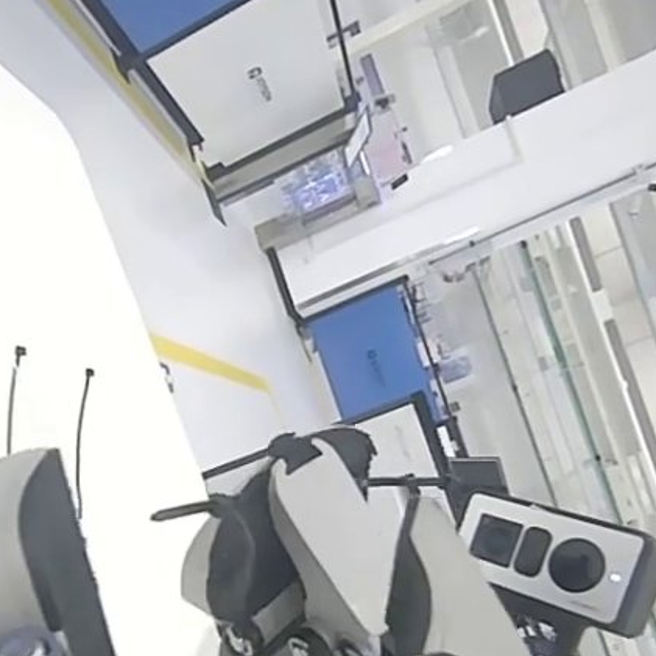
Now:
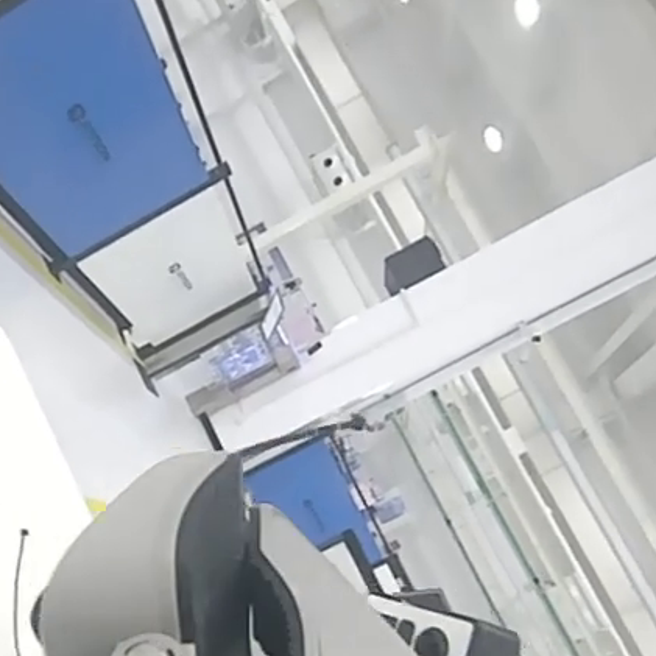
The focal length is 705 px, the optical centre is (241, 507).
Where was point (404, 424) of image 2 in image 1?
[485, 277]
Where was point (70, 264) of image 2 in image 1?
[140, 60]
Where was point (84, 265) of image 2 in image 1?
[156, 63]
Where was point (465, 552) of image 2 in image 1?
[527, 421]
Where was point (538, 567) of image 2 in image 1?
[602, 444]
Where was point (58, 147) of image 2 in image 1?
out of view
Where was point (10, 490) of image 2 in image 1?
[73, 326]
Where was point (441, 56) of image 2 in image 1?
out of view
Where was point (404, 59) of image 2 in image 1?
out of view
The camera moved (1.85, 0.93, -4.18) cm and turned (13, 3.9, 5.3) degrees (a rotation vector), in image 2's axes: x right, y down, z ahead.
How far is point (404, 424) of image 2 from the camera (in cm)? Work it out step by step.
Match in image 1: (485, 277)
Lens distortion: small
With the camera's turn undone = (485, 277) rotated by (-13, -3.9, -5.3) degrees = (409, 429)
Disparity in x = 409 - 404 = 5 px, too small to triangulate
Depth ≈ 529.1 cm
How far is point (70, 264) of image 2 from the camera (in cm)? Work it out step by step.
Match in image 1: (140, 60)
Lens distortion: small
With the camera's turn undone = (140, 60) rotated by (-13, -3.9, -5.3) degrees = (73, 267)
Disparity in x = 73 - 70 = 3 px, too small to triangulate
Depth ≈ 311.7 cm
